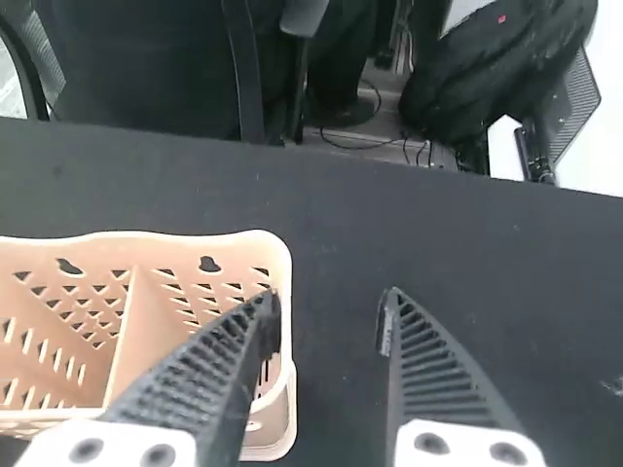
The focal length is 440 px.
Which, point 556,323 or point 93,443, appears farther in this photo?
point 556,323

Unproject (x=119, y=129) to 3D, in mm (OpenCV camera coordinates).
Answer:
(-177, -93, 422)

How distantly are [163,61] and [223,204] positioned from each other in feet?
0.969

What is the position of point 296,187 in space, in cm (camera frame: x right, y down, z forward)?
(-0.8, -3.4, 38.0)

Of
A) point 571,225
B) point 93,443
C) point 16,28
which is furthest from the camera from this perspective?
point 16,28

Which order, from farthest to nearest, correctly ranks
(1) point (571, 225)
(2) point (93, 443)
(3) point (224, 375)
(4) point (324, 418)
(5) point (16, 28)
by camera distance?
(5) point (16, 28) → (1) point (571, 225) → (4) point (324, 418) → (3) point (224, 375) → (2) point (93, 443)

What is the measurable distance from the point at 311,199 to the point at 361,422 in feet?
0.576

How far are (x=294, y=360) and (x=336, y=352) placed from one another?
3.0 cm

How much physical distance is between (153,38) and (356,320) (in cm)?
43.7

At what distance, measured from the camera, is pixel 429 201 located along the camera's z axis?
36.7 centimetres

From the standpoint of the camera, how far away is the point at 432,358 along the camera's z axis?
9.8 cm

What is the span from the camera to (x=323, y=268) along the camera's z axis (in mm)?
341

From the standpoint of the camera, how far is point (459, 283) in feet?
1.084

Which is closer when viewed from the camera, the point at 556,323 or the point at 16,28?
the point at 556,323

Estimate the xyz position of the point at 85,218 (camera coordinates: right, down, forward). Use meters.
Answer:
(-0.186, -0.007, 0.374)

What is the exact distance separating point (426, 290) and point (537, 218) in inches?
4.44

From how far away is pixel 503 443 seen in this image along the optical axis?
75 mm

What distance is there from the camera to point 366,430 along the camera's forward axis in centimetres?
28.5

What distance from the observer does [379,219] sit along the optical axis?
0.360 m

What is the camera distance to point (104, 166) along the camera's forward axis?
40.1cm

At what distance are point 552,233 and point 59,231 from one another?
398mm

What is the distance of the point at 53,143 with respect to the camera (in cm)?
41.7

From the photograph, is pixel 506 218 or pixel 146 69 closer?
pixel 506 218
